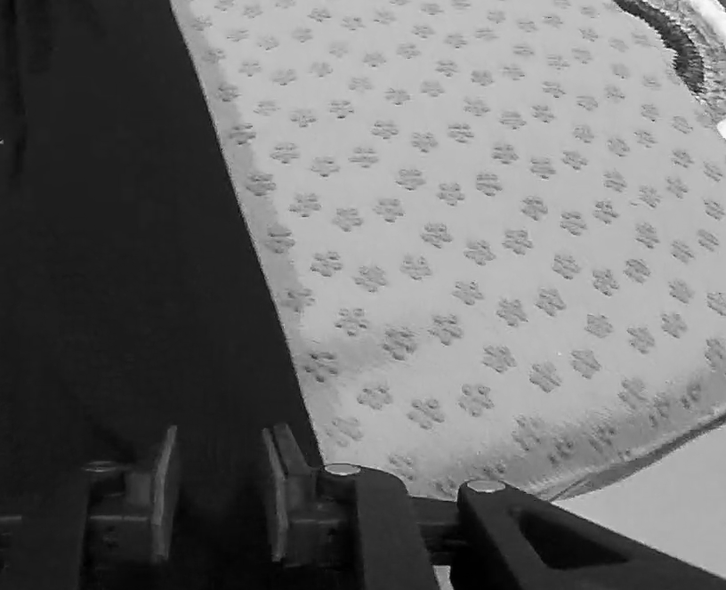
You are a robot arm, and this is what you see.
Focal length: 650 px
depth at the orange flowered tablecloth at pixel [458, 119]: 289 millimeters.
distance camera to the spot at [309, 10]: 324 millimeters.
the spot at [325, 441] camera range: 214 millimeters.
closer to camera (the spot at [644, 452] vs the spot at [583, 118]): The spot at [644, 452].
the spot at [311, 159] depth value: 273 millimeters.
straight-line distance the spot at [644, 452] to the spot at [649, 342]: 42 millimeters.
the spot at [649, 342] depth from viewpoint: 238 millimeters.
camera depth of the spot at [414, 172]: 274 millimeters.
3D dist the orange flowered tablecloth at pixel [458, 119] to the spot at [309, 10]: 104 millimeters.
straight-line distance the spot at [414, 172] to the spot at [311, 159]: 43 millimeters.
